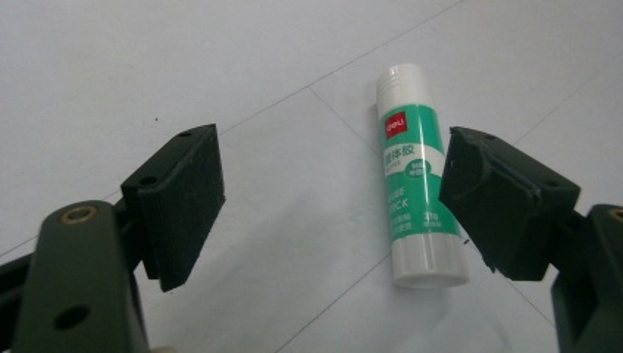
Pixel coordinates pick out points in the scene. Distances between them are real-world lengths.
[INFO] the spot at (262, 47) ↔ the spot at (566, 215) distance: 7 inches
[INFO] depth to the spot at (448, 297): 5 inches
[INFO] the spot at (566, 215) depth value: 3 inches
